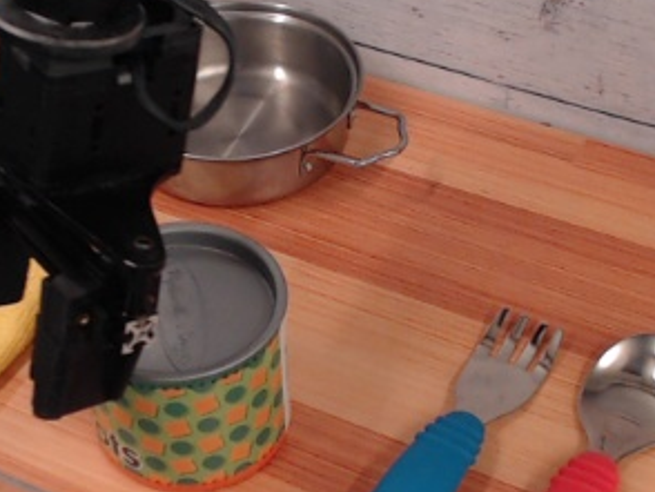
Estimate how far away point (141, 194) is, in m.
0.355
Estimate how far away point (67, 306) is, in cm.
34.1
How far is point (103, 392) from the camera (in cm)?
37.8
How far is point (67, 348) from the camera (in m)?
0.348
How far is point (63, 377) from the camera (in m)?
0.355
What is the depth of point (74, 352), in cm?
34.9
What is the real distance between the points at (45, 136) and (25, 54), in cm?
2.1
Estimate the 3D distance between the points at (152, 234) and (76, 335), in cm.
3.3
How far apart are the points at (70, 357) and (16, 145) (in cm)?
5.6
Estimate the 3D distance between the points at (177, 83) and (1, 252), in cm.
8.8
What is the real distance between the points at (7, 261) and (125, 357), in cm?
6.2
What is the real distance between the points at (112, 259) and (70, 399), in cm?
4.3
